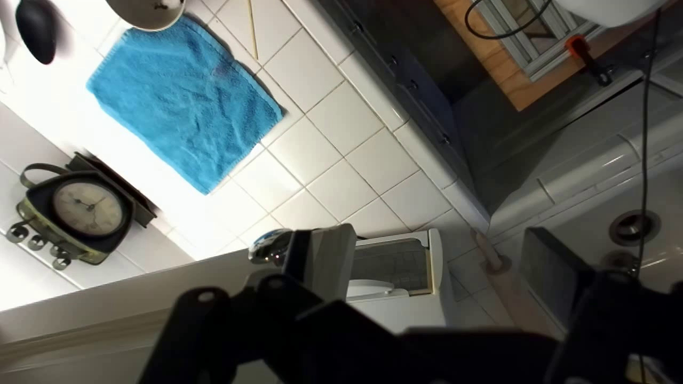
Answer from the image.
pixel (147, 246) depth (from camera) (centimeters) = 91.2
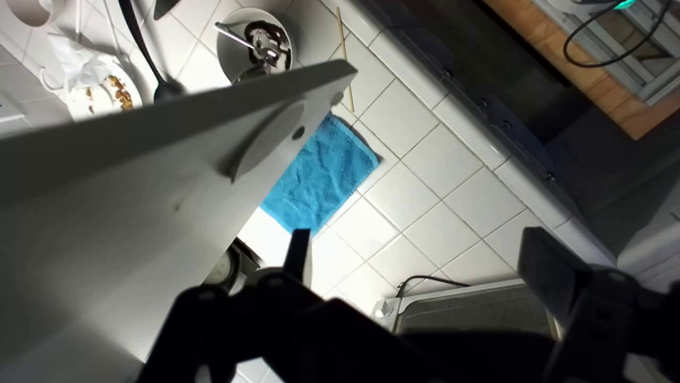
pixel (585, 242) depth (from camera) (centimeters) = 69.7
